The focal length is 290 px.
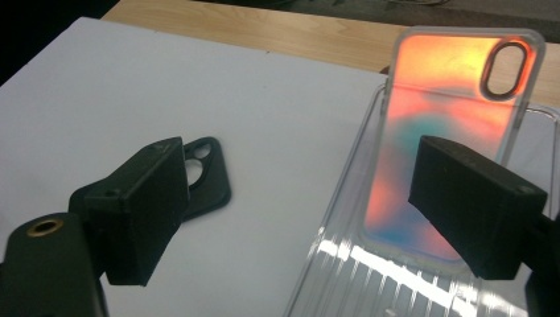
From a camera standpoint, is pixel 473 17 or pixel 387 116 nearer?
pixel 387 116

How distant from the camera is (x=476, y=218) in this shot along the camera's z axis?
0.249 ft

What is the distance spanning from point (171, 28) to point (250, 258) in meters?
0.406

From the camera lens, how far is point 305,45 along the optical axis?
37.2 cm

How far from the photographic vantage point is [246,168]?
10.63 inches

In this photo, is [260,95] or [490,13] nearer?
[260,95]

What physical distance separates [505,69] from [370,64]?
127 mm

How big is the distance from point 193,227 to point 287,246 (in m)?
0.086

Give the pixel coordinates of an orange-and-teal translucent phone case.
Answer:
[428, 132]

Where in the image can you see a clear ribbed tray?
(344, 263)

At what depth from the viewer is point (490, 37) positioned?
0.531 feet

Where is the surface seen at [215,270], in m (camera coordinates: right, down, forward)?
(-0.051, 0.089, 0.228)

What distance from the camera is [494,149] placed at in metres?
0.174

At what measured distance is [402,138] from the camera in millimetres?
190

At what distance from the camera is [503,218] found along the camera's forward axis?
0.068m

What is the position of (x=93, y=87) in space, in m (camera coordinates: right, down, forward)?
(-0.258, -0.098, 0.395)

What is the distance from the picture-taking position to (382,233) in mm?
204

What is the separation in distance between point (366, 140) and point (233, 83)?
170 mm
